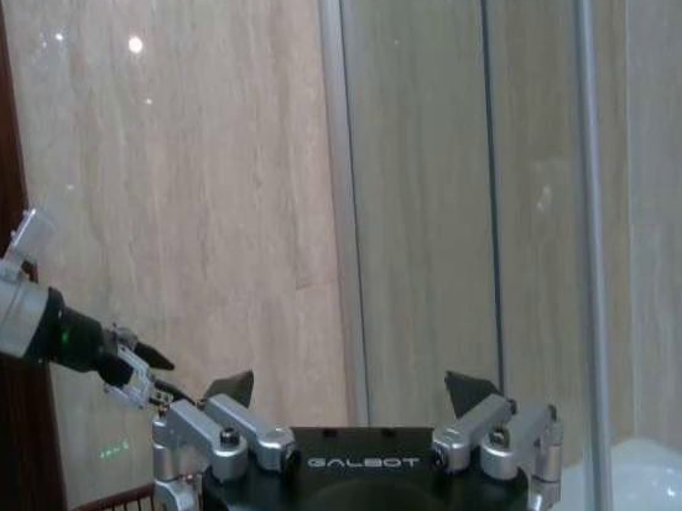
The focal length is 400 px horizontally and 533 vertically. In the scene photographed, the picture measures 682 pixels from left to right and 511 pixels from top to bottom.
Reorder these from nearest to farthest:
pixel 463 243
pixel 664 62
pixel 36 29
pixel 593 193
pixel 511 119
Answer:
pixel 593 193 → pixel 511 119 → pixel 463 243 → pixel 36 29 → pixel 664 62

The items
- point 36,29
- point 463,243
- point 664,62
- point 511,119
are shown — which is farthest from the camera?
point 664,62

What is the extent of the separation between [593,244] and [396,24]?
35.4 cm

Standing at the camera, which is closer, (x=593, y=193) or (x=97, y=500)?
(x=593, y=193)

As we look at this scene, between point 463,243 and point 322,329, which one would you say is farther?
point 322,329

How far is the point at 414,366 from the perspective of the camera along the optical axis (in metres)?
0.620

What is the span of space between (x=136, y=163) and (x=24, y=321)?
298mm

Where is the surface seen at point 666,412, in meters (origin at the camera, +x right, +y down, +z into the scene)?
(0.815, 0.296, 1.032)

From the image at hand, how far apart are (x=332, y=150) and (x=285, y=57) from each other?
0.153m

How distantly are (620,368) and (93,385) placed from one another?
1.230 metres

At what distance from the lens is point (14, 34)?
0.581 meters

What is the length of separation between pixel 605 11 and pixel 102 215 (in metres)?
1.196

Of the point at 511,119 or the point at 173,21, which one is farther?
the point at 173,21

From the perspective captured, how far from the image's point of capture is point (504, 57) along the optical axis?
16.49 inches

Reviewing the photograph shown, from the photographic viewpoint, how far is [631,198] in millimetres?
1075

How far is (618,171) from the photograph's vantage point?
1.068m

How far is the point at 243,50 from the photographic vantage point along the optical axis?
705mm

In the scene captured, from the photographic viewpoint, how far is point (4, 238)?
0.575 meters

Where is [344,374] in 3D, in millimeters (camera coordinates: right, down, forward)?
(7, 174, 793)

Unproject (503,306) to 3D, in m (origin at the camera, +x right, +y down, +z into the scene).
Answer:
(0.177, 0.041, 0.445)

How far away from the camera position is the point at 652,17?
3.282 ft

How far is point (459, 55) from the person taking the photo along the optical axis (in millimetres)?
468

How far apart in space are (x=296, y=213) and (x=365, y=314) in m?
0.194
